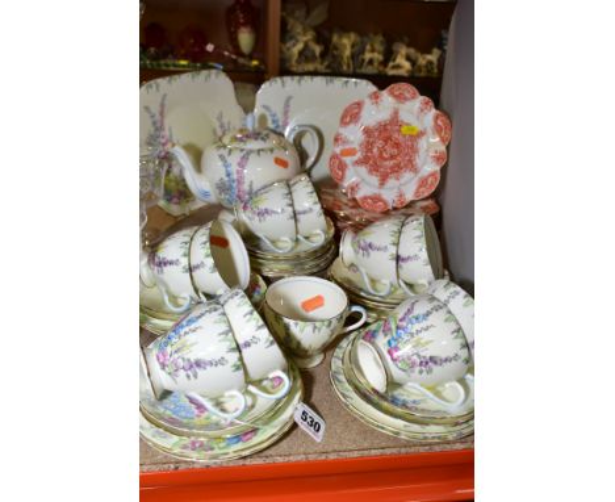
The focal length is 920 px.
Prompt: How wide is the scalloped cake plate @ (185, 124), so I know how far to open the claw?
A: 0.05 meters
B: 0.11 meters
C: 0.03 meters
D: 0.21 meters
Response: D

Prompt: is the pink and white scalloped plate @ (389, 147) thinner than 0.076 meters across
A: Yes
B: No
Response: B

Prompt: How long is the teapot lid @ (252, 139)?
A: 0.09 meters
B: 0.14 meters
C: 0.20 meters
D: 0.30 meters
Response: A

